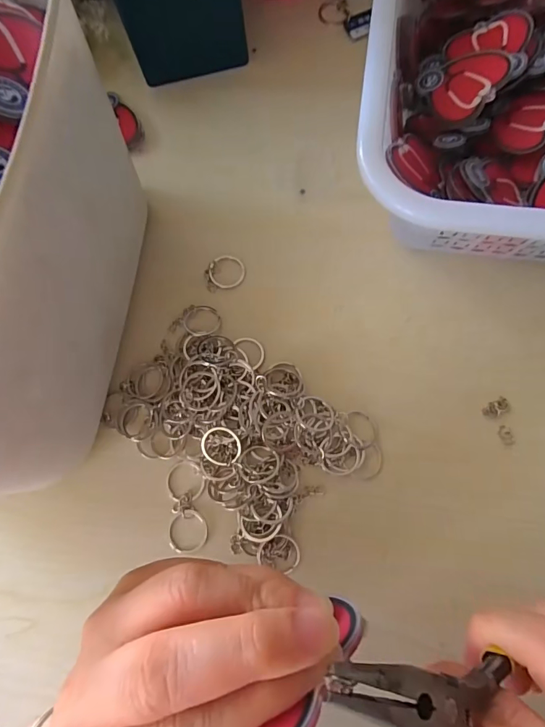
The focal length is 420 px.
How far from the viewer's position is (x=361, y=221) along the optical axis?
0.293 m

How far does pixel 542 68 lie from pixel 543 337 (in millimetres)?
170

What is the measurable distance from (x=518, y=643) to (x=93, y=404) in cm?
22.6

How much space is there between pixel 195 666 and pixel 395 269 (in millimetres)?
249

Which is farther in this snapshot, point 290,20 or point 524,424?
point 290,20

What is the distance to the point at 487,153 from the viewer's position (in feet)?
0.932

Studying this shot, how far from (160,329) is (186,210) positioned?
8.8 cm

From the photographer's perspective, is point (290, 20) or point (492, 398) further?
point (290, 20)

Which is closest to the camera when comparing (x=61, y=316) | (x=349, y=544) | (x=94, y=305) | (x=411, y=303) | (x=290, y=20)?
(x=61, y=316)

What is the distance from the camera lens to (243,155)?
321 mm

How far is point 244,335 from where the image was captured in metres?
0.281

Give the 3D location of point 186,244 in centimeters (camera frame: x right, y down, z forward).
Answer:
(-6.0, -8.3, 29.4)

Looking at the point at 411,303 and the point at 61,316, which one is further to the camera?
the point at 411,303

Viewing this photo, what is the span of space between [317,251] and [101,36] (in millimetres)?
244

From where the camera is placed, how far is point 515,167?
279 millimetres

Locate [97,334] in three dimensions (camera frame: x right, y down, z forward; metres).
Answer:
(-0.095, -0.016, 0.228)

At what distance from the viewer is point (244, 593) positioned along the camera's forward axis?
12.7 cm

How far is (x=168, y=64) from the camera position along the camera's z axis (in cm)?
32.0

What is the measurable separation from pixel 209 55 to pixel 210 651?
14.75 inches

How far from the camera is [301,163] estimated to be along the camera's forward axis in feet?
1.030

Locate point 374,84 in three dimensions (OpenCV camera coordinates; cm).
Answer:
(5.5, -15.1, 22.8)

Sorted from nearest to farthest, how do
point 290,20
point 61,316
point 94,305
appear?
point 61,316
point 94,305
point 290,20

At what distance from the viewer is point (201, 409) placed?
25.8 centimetres
